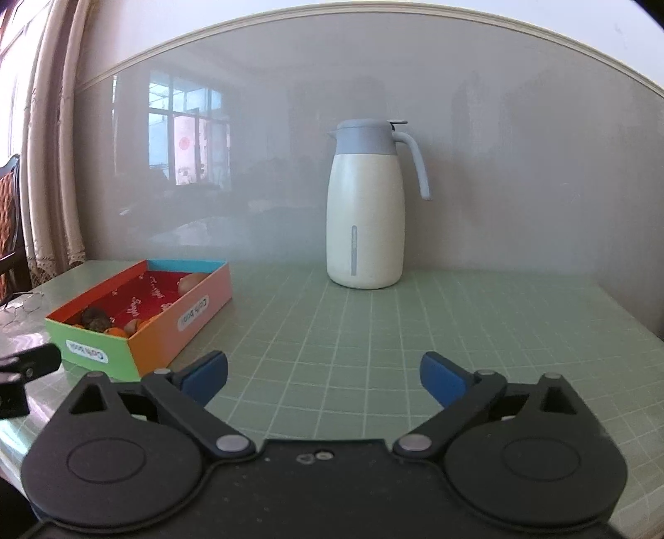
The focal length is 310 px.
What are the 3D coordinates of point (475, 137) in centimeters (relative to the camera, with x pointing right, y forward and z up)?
(28.3, 49.2, 27.5)

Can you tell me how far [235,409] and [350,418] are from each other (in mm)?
99

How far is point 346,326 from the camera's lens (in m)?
0.385

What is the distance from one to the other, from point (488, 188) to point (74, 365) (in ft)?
2.359

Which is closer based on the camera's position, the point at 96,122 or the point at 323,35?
the point at 323,35

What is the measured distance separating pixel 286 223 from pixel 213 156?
8.67 inches

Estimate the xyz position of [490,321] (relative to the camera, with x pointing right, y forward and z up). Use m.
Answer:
(0.224, 0.378, -0.053)

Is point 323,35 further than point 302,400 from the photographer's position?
Yes

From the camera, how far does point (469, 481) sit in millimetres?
43

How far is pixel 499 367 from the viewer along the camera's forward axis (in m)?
0.284

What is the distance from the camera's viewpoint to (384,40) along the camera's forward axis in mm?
455

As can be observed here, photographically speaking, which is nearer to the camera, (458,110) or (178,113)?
(458,110)

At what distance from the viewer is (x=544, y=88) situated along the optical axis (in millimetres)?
419

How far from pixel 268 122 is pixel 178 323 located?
0.434m

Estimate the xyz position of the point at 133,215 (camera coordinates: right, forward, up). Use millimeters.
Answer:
(-495, 672, 172)

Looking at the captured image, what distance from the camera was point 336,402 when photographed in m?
0.257

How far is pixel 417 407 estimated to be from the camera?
24.5 centimetres

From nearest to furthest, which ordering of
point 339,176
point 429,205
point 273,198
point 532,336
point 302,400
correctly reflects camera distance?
point 302,400, point 532,336, point 339,176, point 429,205, point 273,198

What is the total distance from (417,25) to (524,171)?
14.15 inches

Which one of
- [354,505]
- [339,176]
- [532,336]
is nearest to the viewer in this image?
[354,505]

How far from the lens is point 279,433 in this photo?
0.222m

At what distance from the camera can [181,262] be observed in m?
0.468

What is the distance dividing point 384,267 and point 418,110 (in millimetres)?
310
